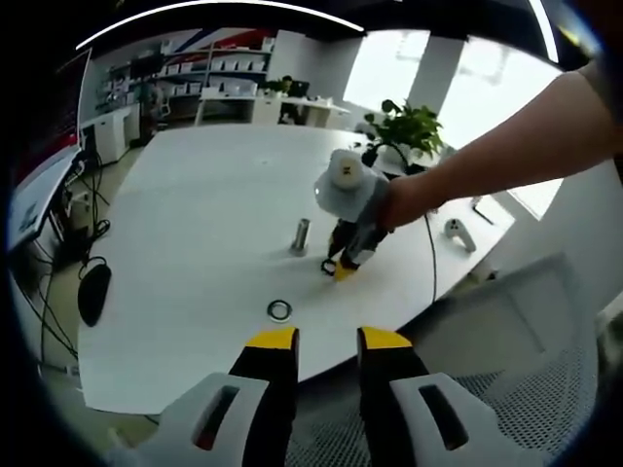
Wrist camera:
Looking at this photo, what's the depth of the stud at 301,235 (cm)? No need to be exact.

Somewhere near 34 cm.

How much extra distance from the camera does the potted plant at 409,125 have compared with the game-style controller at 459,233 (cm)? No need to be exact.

30 cm behind.

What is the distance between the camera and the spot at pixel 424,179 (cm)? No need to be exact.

22 cm, roughly.

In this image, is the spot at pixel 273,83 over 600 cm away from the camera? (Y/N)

N

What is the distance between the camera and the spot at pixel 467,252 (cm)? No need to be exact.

The camera is 53 cm from the spot at pixel 467,252.

